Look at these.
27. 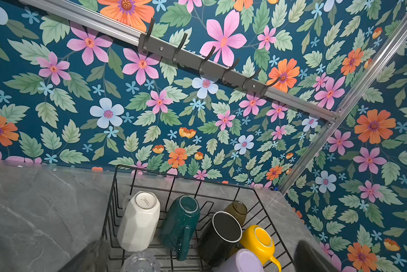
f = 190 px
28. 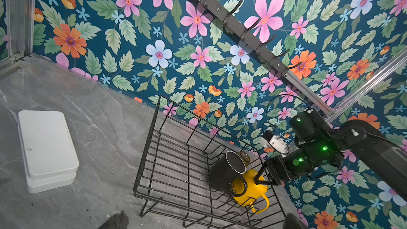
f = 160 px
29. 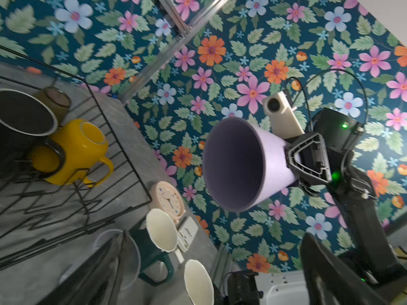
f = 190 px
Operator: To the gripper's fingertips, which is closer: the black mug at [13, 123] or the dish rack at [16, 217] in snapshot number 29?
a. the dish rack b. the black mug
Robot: b.
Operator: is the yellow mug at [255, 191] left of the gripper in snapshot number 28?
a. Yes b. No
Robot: b.
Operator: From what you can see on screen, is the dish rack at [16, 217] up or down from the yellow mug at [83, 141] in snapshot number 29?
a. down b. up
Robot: a.
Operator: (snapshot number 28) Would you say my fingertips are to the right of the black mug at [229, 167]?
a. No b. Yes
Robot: a.
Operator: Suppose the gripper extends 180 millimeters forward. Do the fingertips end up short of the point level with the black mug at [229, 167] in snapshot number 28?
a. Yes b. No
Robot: a.
